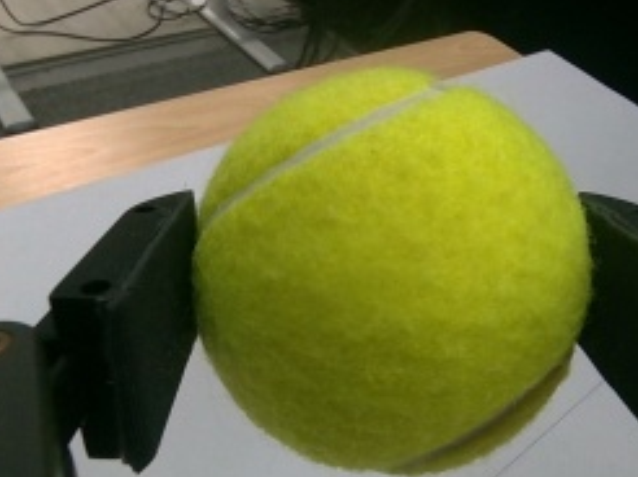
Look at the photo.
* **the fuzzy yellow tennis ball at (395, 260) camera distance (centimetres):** 7.8
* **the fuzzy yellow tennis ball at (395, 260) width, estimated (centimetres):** 6.6
